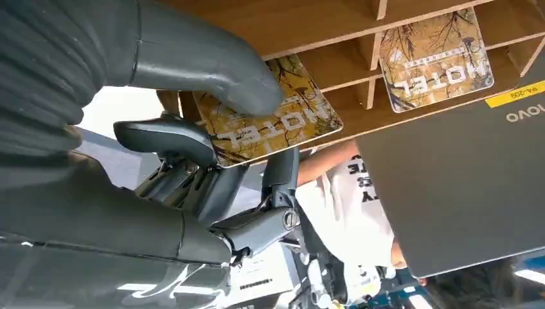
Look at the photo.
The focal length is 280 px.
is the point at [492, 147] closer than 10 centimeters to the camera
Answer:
no
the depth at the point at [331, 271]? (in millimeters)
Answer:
About 2017 millimeters from the camera.
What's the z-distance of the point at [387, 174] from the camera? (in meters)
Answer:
Depth: 0.300 meters.
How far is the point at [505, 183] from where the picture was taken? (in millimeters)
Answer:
It's 261 millimeters away.
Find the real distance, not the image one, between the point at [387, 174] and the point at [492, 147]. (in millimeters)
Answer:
roughly 104 millimeters
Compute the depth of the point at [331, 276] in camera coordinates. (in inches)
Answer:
The point at [331, 276] sits about 79.0 inches away.
